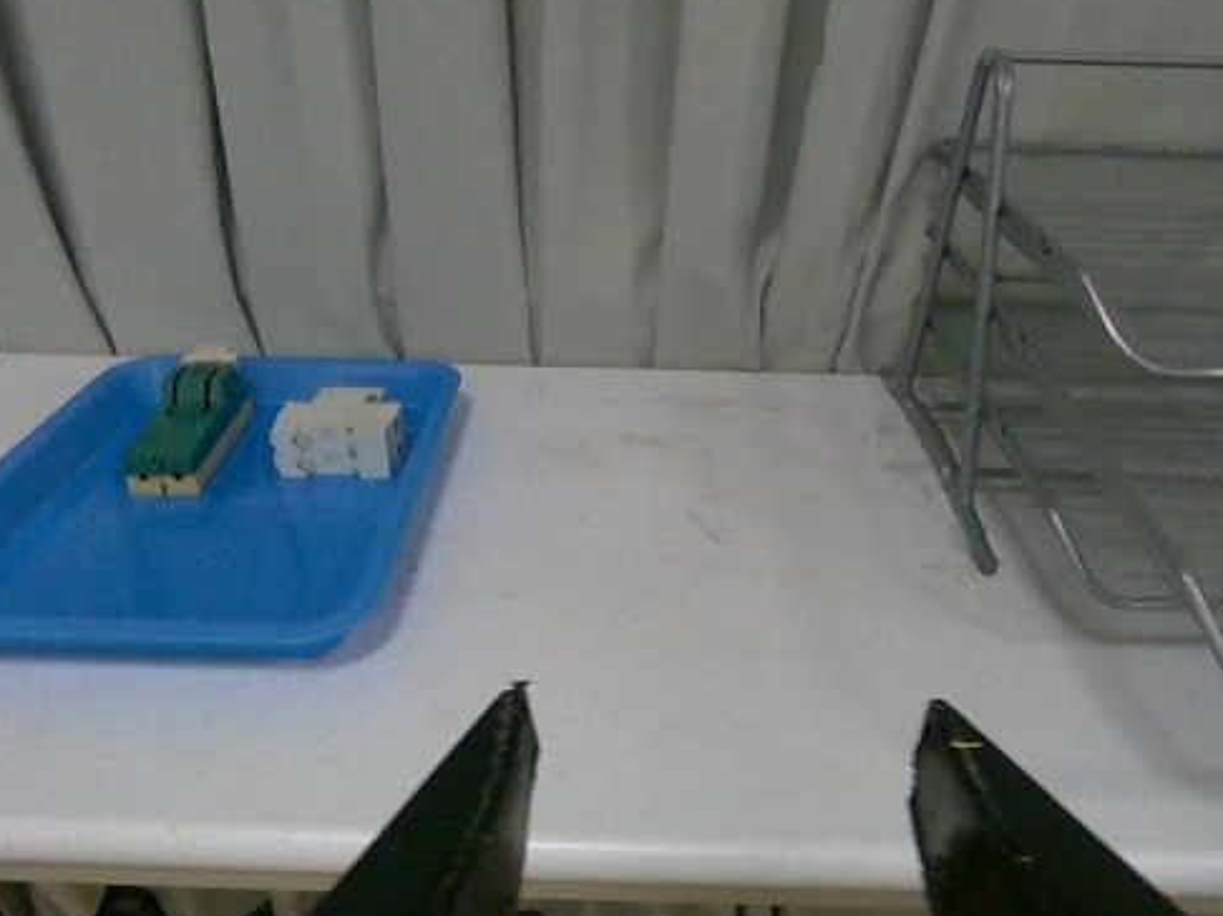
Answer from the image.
Query: Where in the image can you see the green-and-cream switch block? If something is missing from the image, reply "absent".
Result: (187,416)
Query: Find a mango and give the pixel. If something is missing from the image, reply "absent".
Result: absent
Query: Point to a rack, then give the depth in centimeters. If something is missing from the image, reply "absent".
Result: (980,318), 58.5 centimeters
